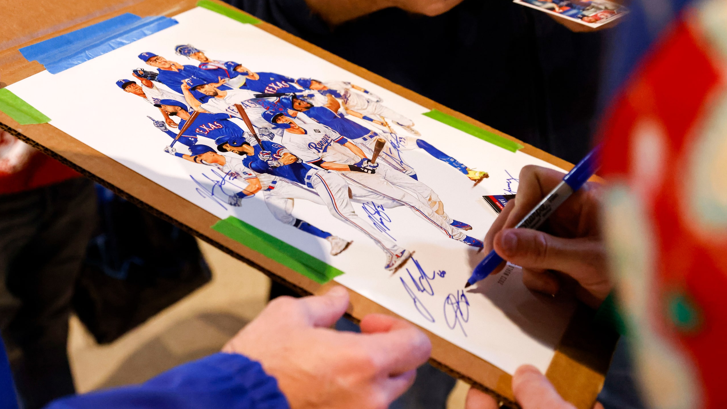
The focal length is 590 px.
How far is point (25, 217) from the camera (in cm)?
74.4
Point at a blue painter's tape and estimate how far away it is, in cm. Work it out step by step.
Position in the image: (93, 41)
Edges: (27, 59), (172, 18)
Apparent size = √((172 - 27)² + (59 - 18)²) = 151 px
True size ≈ 14.2 cm
Distance = focal length × true size / apparent size = 590 × 14.2 / 151 = 55.5 cm
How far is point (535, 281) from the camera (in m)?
0.414
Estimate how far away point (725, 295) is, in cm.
19.7
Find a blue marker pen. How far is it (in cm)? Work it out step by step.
Position in the image: (543, 209)
Edges: (464, 287), (598, 154)
Apparent size = √((598 - 464)² + (287 - 154)²) = 189 px
True size ≈ 12.8 cm
Distance = focal length × true size / apparent size = 590 × 12.8 / 189 = 40.0 cm
